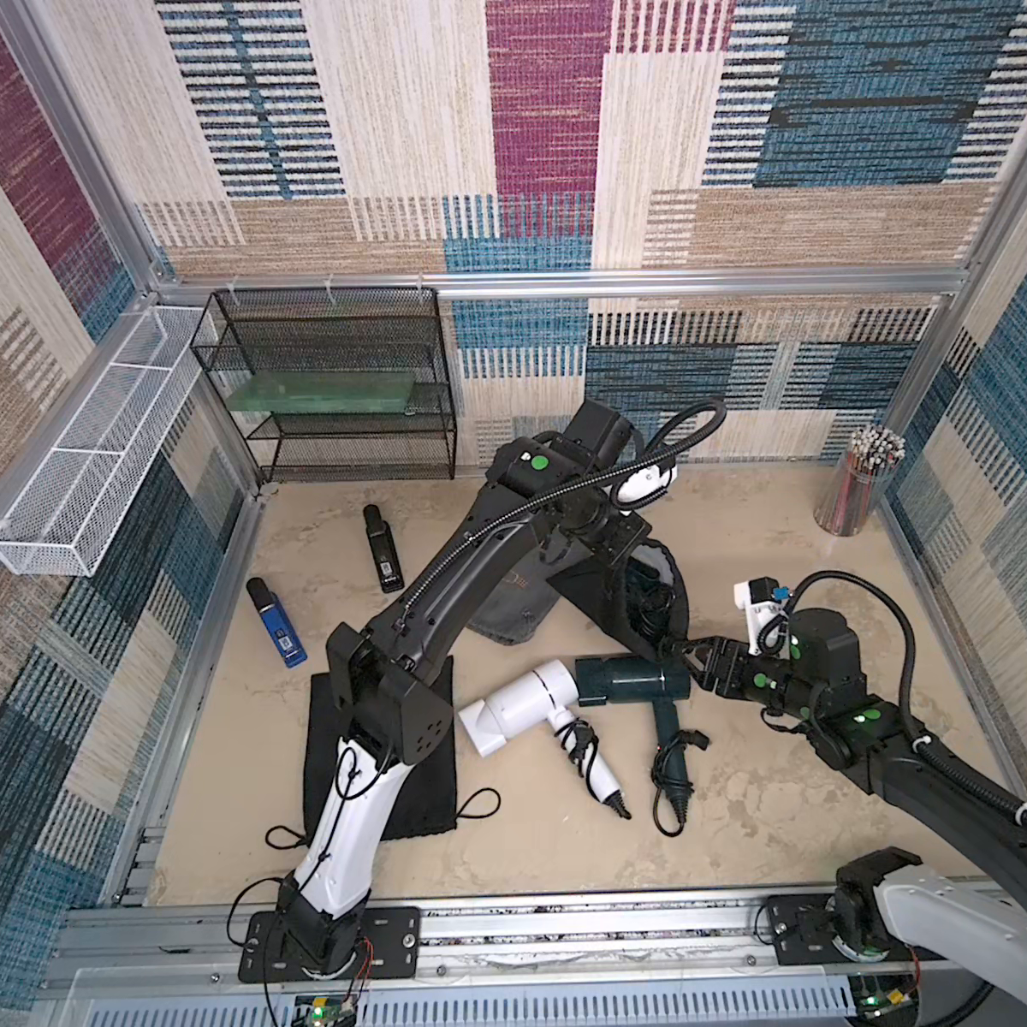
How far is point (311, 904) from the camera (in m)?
0.639
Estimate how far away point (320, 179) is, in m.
0.847
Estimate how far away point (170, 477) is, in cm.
101.2
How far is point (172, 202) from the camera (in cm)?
86.8
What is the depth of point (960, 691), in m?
0.986
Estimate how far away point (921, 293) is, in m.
1.005
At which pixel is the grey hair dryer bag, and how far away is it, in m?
(511, 610), 1.028 m
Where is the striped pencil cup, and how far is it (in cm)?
(845, 507), 108.0 cm
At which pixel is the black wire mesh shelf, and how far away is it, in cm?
(318, 383), 108.9 cm
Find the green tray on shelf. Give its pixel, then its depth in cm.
(278, 393), 100.6 cm
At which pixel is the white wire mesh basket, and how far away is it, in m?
(65, 514), 0.720 m
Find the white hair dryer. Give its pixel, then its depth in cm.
(518, 700), 88.9 cm
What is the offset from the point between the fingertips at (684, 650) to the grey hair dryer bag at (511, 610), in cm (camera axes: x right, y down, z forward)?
-23.3, -2.9, 18.4
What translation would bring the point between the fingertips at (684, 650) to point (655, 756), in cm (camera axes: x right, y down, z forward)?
-3.5, 14.4, 1.9
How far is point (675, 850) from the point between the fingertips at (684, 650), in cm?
24.8
